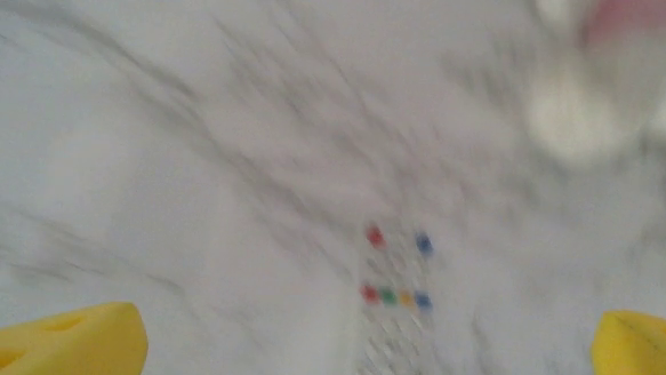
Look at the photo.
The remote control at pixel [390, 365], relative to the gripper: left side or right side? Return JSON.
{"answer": "right"}
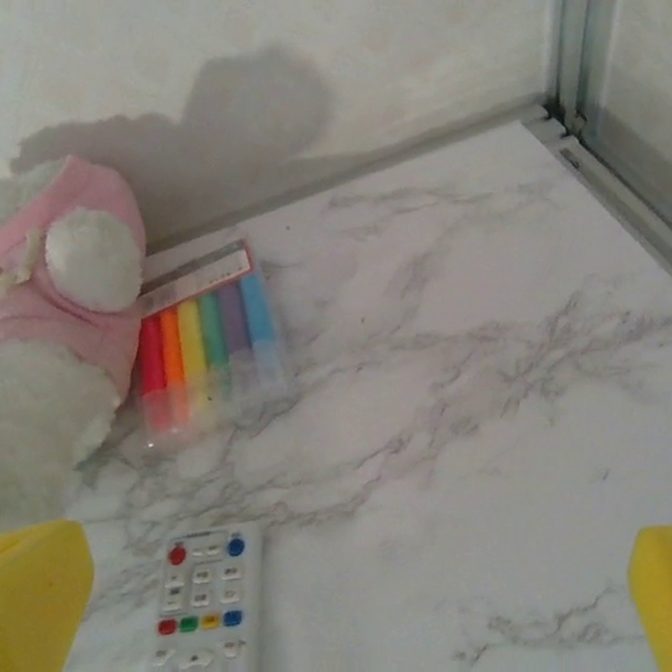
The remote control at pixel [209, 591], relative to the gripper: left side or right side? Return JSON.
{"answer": "left"}
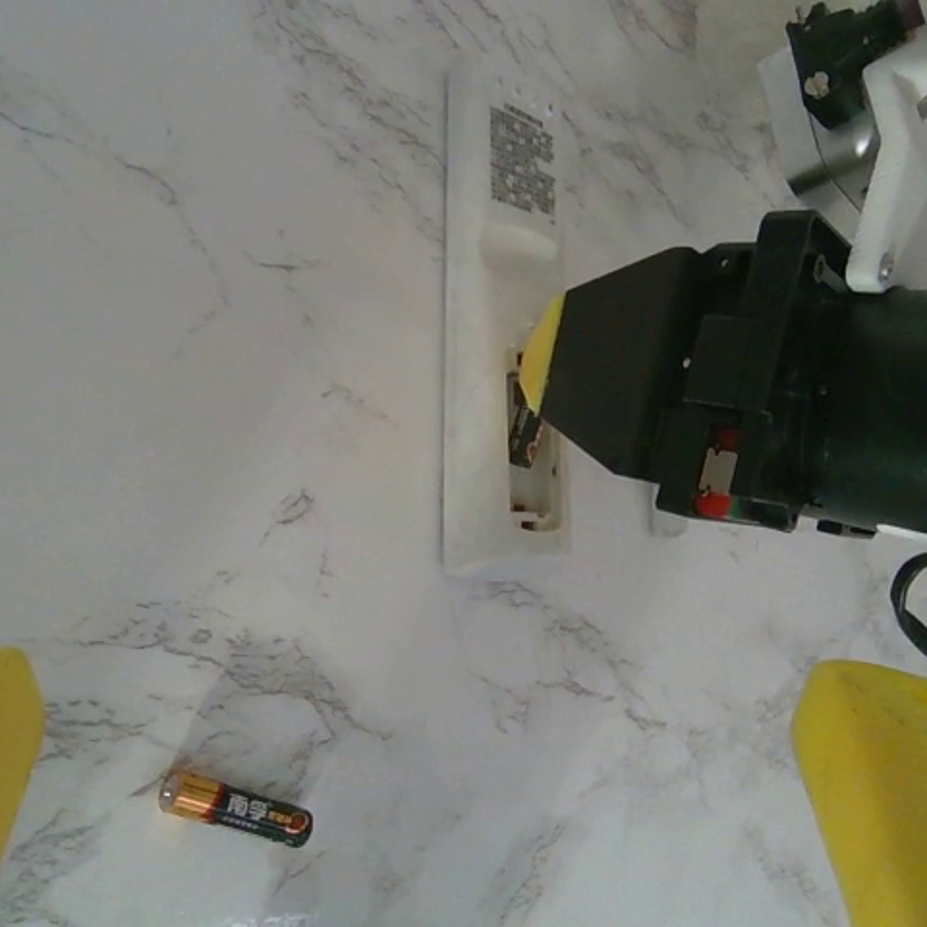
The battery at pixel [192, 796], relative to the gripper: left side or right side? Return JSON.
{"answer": "left"}
